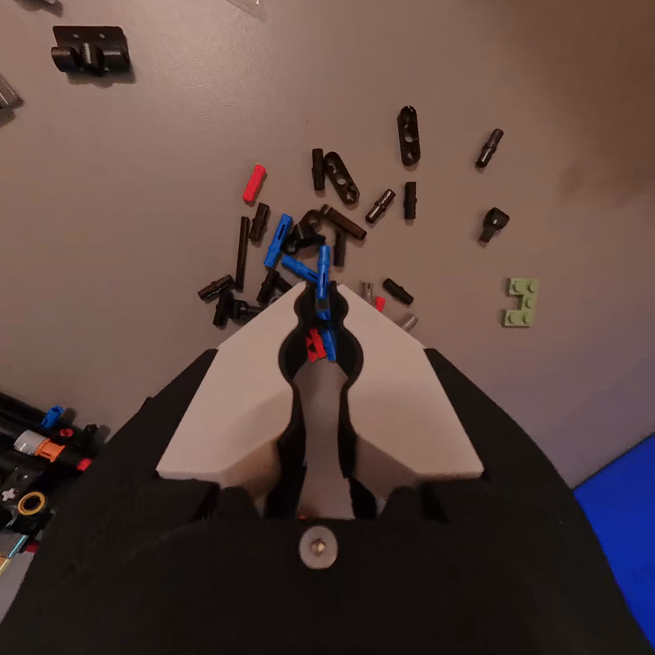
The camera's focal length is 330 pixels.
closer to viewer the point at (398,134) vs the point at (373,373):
The point at (373,373).
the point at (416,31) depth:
13.8 cm.
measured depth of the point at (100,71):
12.1 cm.
